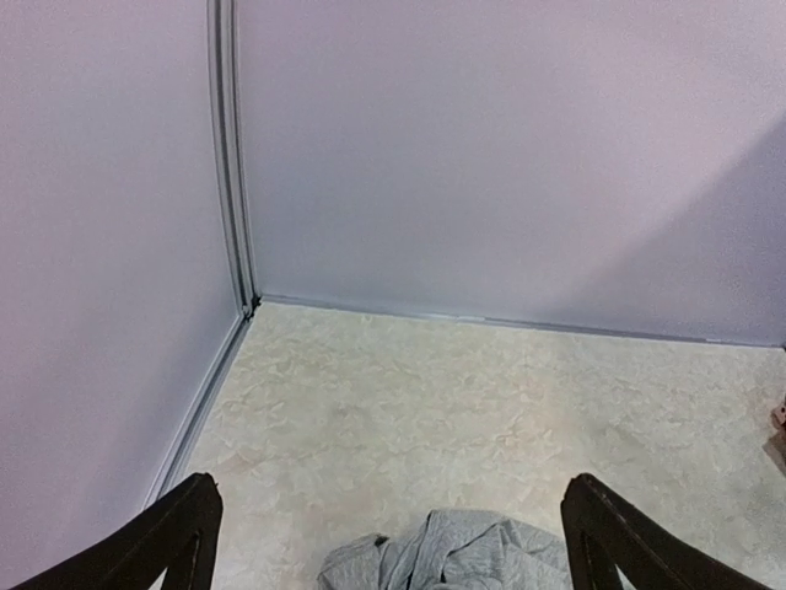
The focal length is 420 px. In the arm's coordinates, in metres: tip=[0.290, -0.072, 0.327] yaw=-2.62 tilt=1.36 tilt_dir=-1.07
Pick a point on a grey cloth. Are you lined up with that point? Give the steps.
Grey cloth: at (462, 550)
Spot straight below the gripper: below the picture
Error right in the picture ≈ 0.089 m
Error up in the picture ≈ 0.076 m
Picture right, in the arm's axes = (cos(yaw), sin(yaw)) = (cos(-2.62), sin(-2.62)) = (-0.867, -0.498)
Picture up, in the arm's axes = (-sin(yaw), cos(yaw)) = (0.498, -0.867)
Move = error right × picture right + error up × picture up = 0.089 × (-0.867, -0.498) + 0.076 × (0.498, -0.867) = (-0.039, -0.110) m
New position = tip + move = (0.290, -0.072) + (-0.039, -0.110) = (0.251, -0.182) m
Distance to move = √((-0.039)² + (-0.110)²) = 0.117 m
Lined up (within 0.02 m)? 0.117 ≥ 0.02, so no
